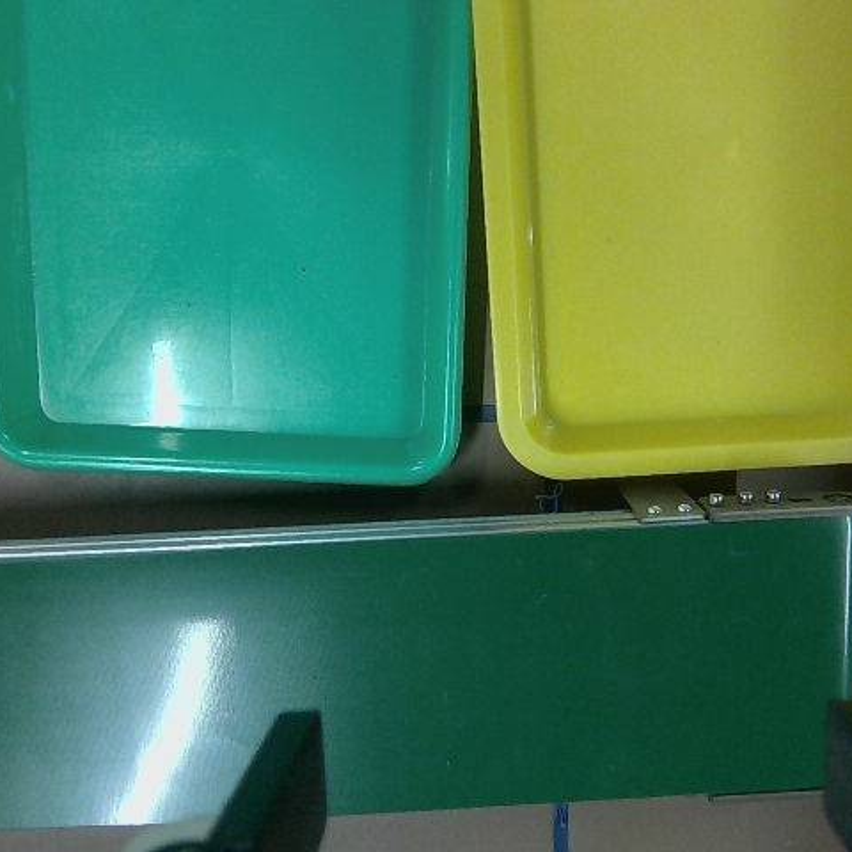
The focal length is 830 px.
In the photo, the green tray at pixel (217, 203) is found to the left of the gripper.
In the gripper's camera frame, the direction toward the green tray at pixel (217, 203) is up.
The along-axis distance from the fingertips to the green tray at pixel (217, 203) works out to 29.1 cm.
